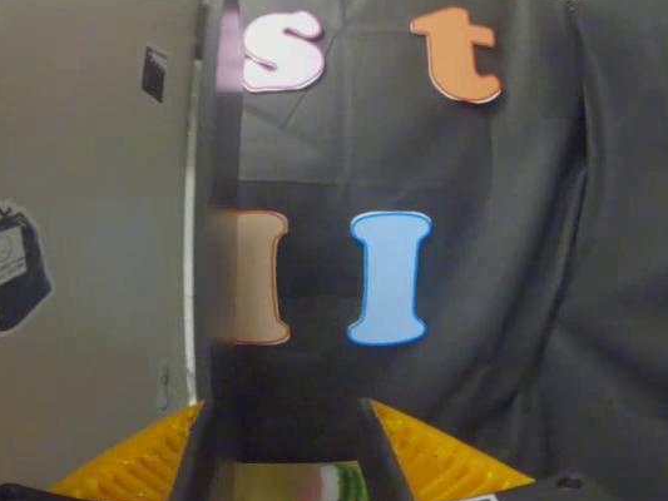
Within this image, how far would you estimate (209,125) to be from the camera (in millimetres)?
324

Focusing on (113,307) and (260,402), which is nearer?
(113,307)

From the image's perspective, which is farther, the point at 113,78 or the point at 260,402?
the point at 260,402

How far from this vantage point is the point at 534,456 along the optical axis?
2.652ft

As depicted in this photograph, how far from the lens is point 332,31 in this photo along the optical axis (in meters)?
0.762

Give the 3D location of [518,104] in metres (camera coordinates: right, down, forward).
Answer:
(0.405, -0.352, 0.769)

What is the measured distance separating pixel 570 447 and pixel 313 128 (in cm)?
97.8

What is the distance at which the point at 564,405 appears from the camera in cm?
75.4

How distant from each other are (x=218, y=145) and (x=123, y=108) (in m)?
0.146

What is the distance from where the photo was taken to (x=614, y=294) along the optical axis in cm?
68.3

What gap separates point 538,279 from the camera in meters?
0.822

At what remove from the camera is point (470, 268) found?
82.0 cm

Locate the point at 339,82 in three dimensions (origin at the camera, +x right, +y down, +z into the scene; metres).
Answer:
(0.018, -0.395, 0.778)

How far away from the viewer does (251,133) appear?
79.0 centimetres

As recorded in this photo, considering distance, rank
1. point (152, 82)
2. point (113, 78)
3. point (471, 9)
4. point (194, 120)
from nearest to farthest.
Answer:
point (113, 78), point (152, 82), point (194, 120), point (471, 9)

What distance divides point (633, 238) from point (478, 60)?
53.0 cm

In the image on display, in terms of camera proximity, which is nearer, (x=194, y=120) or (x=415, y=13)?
(x=194, y=120)

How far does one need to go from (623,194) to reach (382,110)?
542mm

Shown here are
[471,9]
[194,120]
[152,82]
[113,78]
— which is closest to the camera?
[113,78]

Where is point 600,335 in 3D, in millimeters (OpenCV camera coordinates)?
(556, 199, 701)

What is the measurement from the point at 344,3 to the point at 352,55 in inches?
6.29

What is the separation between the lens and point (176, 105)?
29.3 centimetres

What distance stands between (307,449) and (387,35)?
1.096 meters
